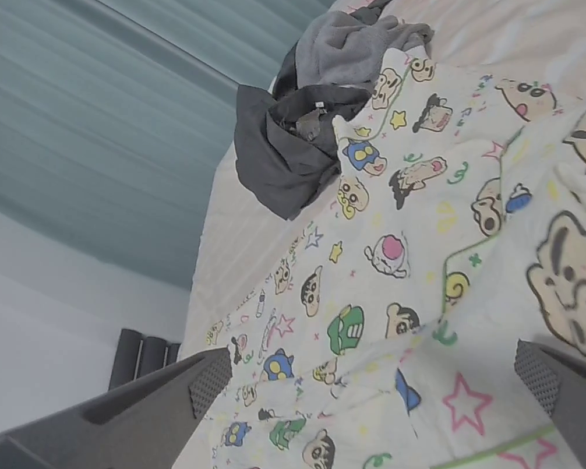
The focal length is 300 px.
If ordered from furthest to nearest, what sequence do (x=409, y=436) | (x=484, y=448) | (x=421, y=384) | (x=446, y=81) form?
(x=446, y=81)
(x=409, y=436)
(x=421, y=384)
(x=484, y=448)

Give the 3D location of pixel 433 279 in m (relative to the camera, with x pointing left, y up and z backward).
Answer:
(-0.093, -0.032, -0.189)

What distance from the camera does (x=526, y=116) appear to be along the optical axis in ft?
0.492

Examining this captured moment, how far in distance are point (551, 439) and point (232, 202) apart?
0.838 meters

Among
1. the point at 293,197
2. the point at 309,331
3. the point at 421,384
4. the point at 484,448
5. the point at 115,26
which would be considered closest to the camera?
the point at 484,448

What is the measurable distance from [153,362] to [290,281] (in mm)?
2067

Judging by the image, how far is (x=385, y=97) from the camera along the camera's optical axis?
309 millimetres

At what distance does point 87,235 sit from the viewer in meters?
2.044

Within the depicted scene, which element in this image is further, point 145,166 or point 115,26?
point 145,166

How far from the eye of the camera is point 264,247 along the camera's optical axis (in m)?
0.510

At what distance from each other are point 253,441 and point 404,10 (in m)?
0.663

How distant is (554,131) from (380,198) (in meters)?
0.171

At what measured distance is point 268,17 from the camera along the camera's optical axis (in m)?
1.262

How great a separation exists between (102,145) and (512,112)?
80.44 inches

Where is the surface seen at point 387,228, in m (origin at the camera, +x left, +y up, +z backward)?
(-0.083, 0.004, -0.258)

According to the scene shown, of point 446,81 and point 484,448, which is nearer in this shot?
point 484,448

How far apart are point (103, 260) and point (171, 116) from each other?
130.8 centimetres

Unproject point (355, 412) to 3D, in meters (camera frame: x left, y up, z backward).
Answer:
(-0.040, -0.133, -0.206)

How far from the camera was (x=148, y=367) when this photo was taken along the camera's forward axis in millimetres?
1954

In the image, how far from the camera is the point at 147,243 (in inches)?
86.11

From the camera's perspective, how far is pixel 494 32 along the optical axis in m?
0.207

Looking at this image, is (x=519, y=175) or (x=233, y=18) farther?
(x=233, y=18)

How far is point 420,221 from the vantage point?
0.217 metres
